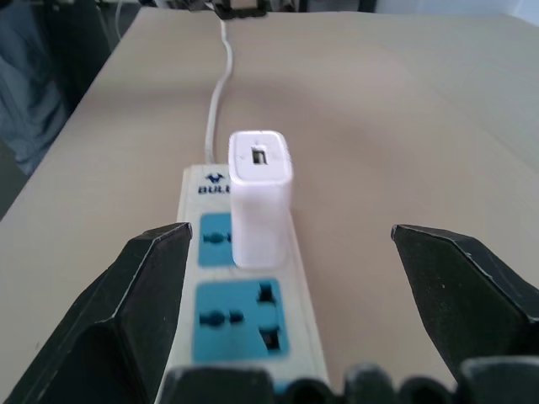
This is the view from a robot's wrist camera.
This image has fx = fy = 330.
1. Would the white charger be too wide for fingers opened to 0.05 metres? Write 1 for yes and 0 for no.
0
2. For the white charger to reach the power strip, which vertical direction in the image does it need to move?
down
